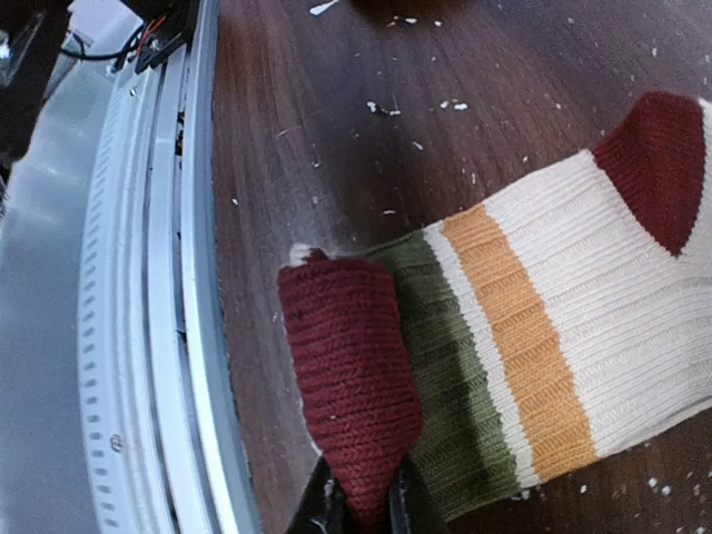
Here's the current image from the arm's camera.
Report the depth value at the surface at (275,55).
0.198m

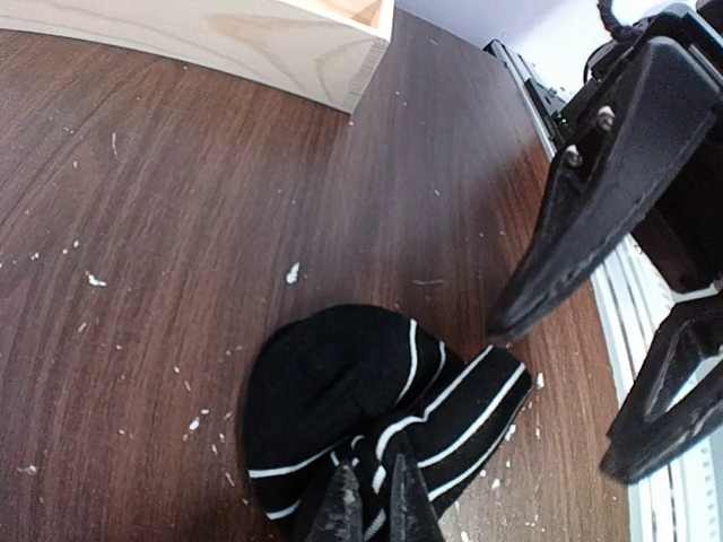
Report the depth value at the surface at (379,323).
0.115m

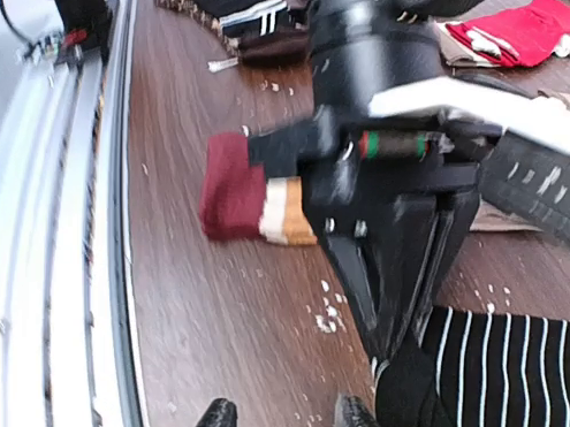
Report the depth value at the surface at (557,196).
0.078m

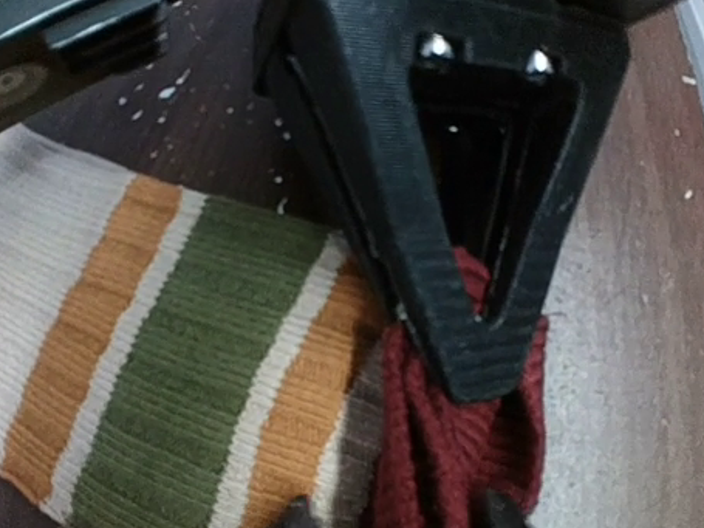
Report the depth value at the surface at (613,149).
0.145m

